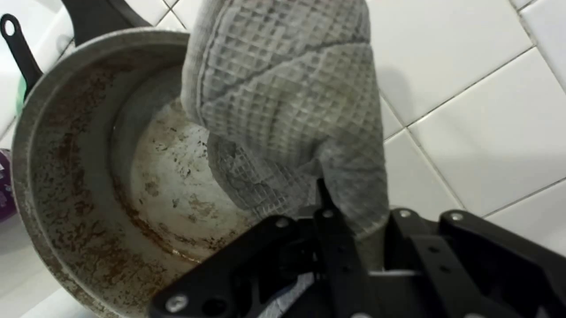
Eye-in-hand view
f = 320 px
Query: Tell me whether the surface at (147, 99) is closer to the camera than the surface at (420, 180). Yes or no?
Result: Yes.
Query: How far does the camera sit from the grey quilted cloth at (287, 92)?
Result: About 110mm.
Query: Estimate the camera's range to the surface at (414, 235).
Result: About 106mm.
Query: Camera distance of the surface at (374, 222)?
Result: About 123mm.
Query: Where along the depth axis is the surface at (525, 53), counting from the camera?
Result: About 252mm.
